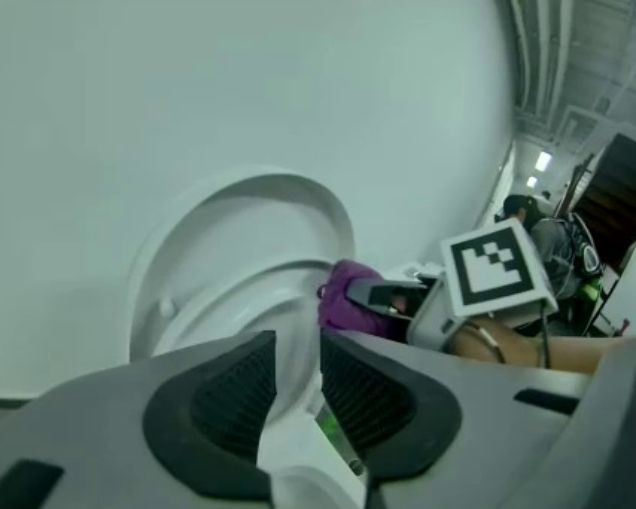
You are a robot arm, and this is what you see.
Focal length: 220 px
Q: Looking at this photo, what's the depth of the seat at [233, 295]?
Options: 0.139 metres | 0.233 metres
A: 0.233 metres
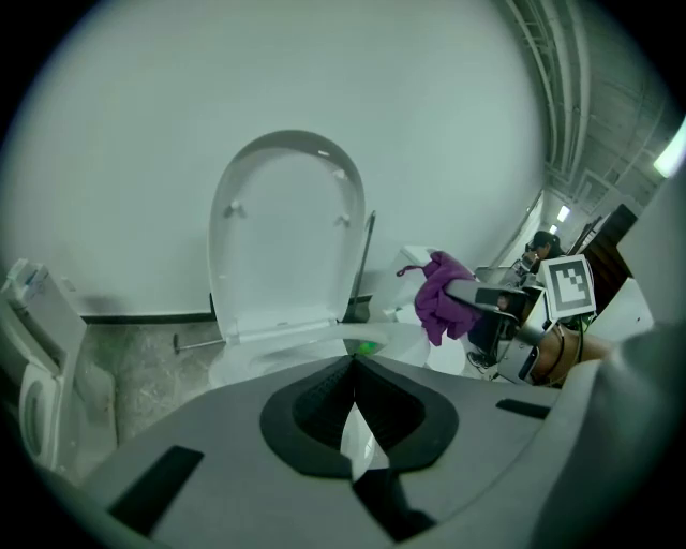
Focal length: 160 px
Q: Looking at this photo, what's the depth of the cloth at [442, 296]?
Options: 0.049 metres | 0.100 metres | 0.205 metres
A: 0.205 metres
